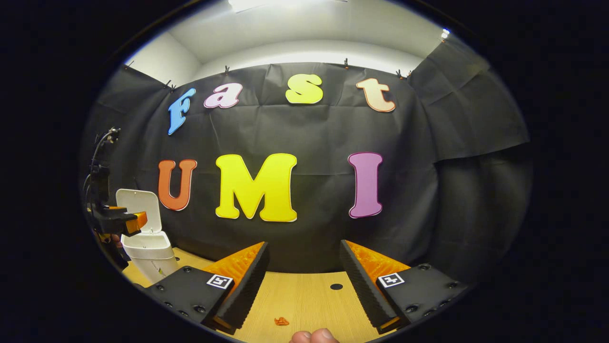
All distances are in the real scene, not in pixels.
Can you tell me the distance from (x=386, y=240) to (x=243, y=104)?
3.341 feet

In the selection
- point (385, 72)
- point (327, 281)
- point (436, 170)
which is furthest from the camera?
point (385, 72)

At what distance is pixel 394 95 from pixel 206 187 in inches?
47.23

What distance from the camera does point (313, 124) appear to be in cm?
63.8

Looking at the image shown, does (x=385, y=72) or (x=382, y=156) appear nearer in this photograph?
(x=382, y=156)

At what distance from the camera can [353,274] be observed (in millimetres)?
94

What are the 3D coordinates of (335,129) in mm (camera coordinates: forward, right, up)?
(635, 135, 234)

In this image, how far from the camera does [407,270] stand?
0.064 metres

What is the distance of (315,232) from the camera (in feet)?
1.791

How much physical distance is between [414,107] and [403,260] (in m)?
1.031

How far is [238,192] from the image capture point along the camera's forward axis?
1.799 ft

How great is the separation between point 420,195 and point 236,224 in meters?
0.854

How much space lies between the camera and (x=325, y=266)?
22.62 inches

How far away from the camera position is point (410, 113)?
2.240 feet

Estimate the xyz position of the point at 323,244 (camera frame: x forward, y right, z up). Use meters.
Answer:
(0.554, 0.073, -0.312)

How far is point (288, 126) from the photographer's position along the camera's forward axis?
2.067 ft

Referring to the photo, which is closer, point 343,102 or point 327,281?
point 327,281
